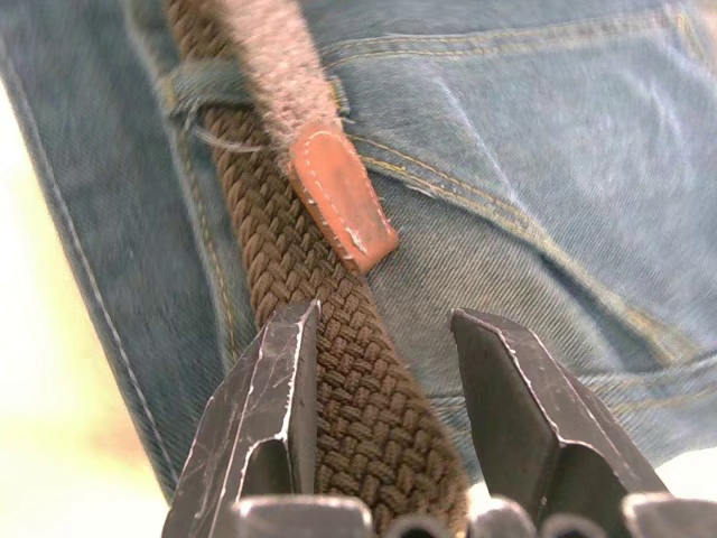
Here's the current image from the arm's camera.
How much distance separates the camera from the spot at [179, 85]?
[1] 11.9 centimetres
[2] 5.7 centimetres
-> 1
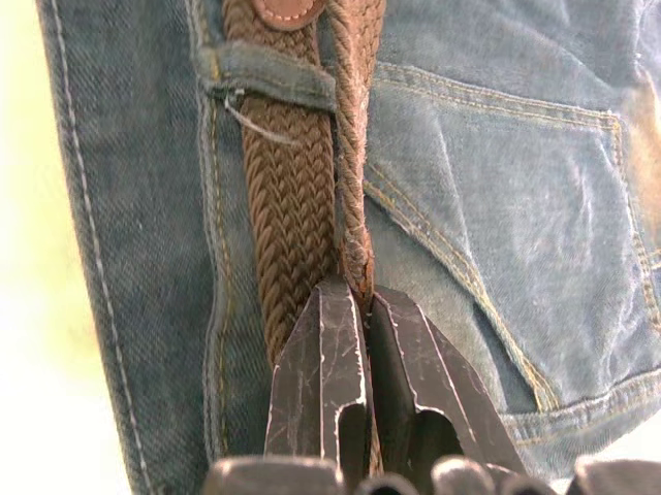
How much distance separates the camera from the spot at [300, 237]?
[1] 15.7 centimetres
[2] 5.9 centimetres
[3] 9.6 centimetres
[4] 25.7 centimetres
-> 3
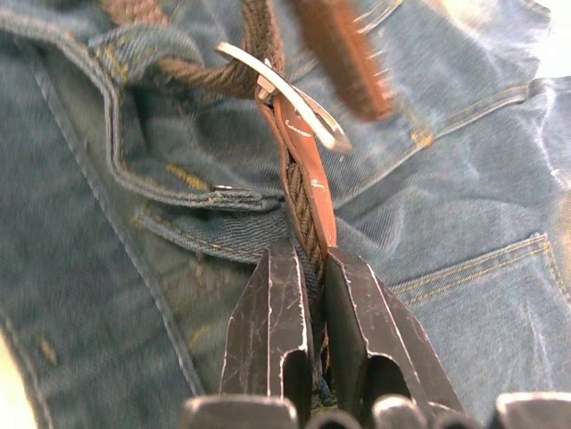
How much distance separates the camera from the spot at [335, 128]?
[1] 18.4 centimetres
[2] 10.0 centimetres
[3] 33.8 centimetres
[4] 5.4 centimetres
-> 2
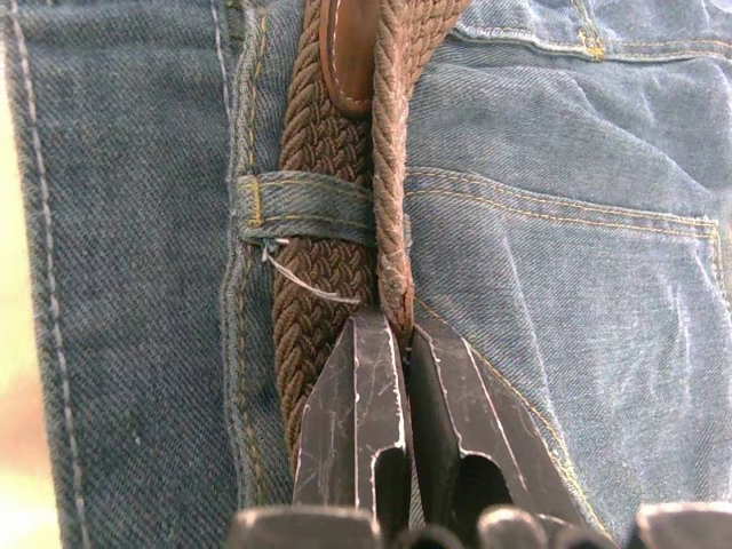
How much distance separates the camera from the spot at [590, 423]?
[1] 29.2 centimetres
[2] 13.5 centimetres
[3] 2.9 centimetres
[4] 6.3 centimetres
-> 2
